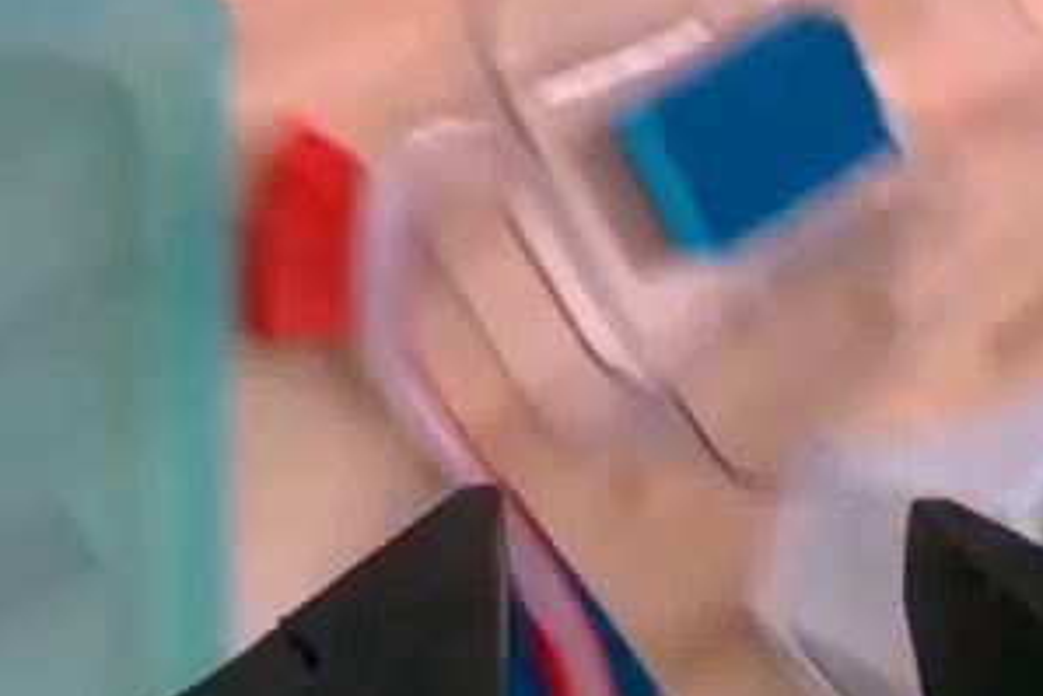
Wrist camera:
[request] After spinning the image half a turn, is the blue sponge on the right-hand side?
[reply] No.
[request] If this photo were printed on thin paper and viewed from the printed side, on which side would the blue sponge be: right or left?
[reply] Right.
